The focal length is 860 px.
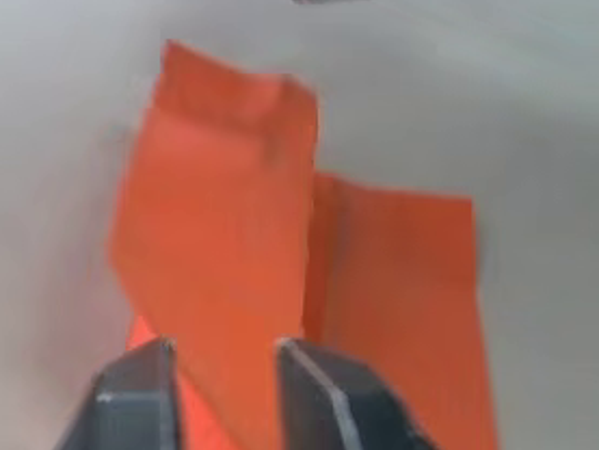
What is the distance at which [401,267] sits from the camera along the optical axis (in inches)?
8.09

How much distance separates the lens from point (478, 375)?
188 mm

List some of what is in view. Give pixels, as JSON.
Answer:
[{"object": "paper", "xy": [225, 254]}]

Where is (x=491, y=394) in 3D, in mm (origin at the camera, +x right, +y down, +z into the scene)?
(40, 36, 185)

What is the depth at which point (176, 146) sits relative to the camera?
198 mm

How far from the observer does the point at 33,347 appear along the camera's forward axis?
6.71 inches

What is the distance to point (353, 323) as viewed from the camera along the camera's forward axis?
18.9 centimetres

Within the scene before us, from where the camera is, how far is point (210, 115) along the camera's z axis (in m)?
0.208

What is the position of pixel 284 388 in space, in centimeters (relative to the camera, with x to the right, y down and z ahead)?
(-0.2, 1.8, 9.2)

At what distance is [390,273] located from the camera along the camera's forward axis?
0.203 m

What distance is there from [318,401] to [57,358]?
0.104 metres

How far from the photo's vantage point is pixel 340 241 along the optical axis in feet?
0.679
